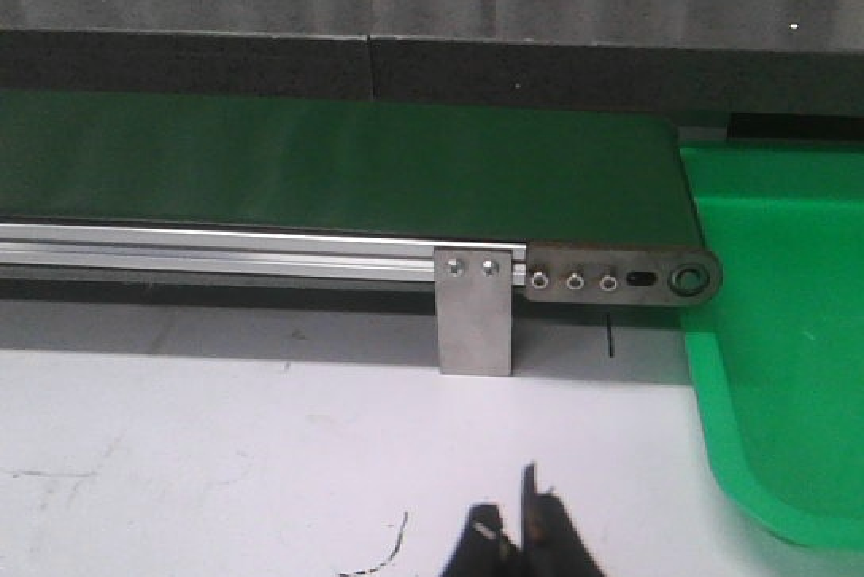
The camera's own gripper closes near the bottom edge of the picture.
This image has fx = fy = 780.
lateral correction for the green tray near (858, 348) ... Right
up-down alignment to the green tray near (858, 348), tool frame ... Down 6.5 cm
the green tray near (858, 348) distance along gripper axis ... 26.3 cm
